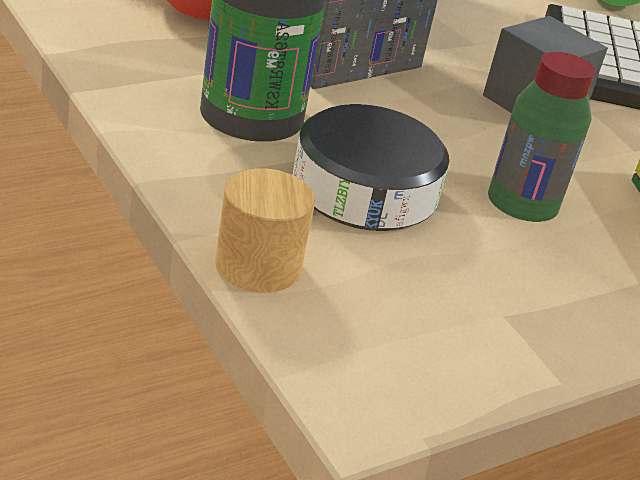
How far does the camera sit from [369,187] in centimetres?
57.3

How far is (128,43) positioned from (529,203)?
0.289m

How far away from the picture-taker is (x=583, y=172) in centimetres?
68.4

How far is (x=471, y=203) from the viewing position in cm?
63.3

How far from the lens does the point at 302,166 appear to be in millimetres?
596

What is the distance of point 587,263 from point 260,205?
0.199 m

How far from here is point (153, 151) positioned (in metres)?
0.622

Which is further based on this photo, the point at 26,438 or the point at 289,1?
the point at 26,438

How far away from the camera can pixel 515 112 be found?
0.607 m

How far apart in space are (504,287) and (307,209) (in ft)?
0.400

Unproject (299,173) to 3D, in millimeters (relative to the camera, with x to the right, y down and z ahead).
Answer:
(-11, -37, 601)

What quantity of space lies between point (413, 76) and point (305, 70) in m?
0.138

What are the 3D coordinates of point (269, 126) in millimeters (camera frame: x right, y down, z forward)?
(-30, -67, 645)

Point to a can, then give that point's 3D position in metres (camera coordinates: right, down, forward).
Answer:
(371,166), at (0.028, -0.039, 0.581)

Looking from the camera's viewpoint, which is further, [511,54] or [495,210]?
[511,54]

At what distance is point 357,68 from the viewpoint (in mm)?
726

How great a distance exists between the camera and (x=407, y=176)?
1.898 ft

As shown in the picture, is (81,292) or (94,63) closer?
(94,63)
